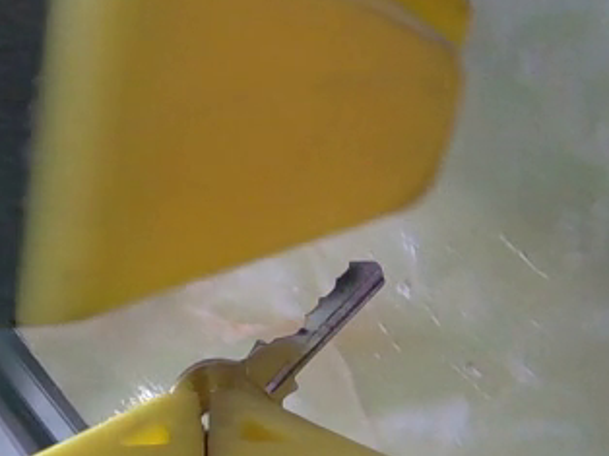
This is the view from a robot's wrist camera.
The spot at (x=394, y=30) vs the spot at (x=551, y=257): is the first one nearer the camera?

Yes.

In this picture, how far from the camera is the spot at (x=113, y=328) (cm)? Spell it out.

Twenty-five centimetres.

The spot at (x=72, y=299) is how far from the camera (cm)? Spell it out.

Six centimetres.

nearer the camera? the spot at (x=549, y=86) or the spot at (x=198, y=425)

The spot at (x=198, y=425).

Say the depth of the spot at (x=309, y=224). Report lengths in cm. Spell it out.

Seven centimetres.

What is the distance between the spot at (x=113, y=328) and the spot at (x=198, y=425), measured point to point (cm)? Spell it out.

Eighteen centimetres.

